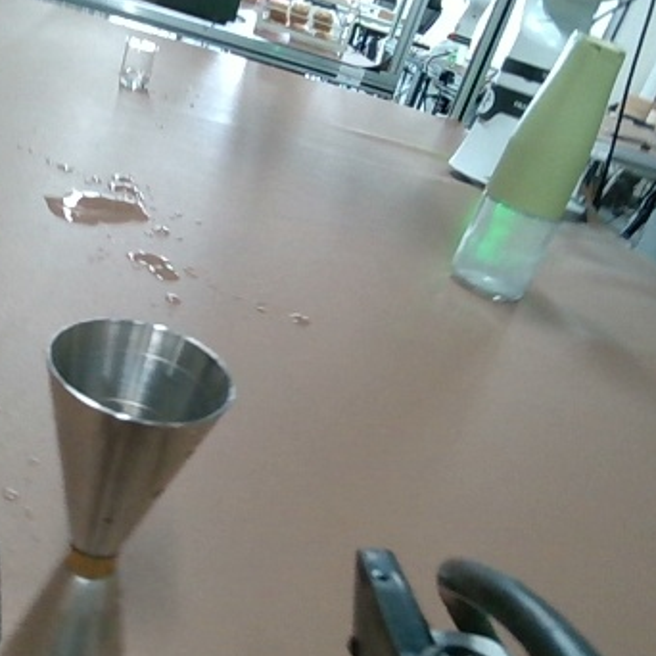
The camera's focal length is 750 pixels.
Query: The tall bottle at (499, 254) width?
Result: 6.7 cm
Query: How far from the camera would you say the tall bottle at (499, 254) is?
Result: 67.7 cm
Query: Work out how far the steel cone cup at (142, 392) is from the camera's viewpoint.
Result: 20.2 cm
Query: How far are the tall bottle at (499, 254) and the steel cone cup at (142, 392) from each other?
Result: 55.3 cm
